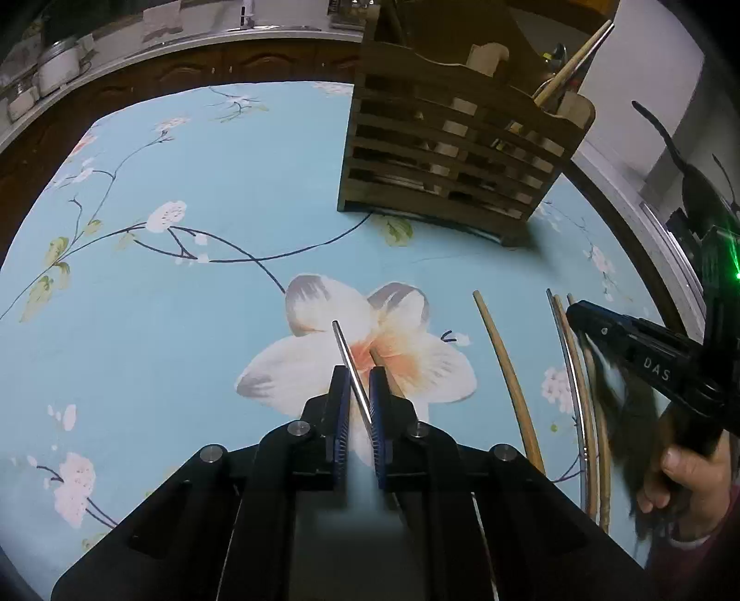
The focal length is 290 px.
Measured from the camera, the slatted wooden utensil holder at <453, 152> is 15 cm away.
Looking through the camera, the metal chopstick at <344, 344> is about 14 cm away.
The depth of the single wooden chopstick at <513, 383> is 14 cm.
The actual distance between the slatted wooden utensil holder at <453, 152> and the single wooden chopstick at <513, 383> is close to 14 cm.
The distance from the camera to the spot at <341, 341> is 14 cm.
